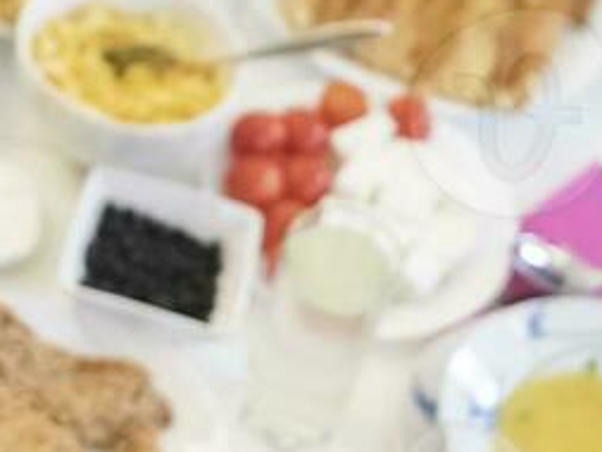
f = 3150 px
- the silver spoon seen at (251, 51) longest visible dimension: 17 cm
